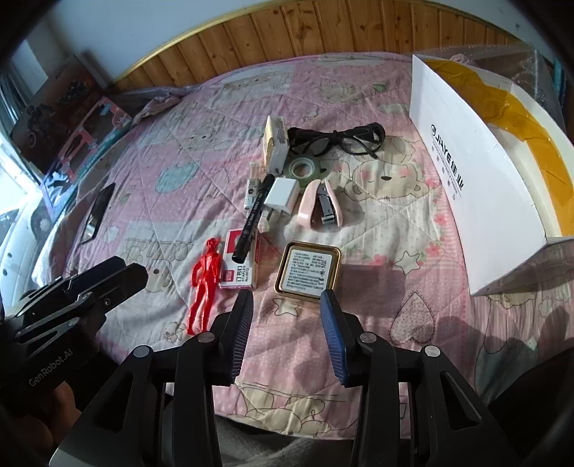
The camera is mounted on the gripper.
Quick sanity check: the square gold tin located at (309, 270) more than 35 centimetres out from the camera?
No
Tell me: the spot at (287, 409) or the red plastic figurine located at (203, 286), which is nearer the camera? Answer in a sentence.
The closer one is the spot at (287, 409).
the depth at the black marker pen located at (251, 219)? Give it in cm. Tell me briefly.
24.1 centimetres, roughly.
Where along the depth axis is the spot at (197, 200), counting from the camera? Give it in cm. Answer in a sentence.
I'd estimate 31.6 centimetres.
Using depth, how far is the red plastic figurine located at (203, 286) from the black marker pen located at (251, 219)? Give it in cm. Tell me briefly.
approx 9.2 centimetres
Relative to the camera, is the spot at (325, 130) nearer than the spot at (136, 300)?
No
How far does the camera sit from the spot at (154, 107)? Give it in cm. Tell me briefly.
55.2 centimetres.
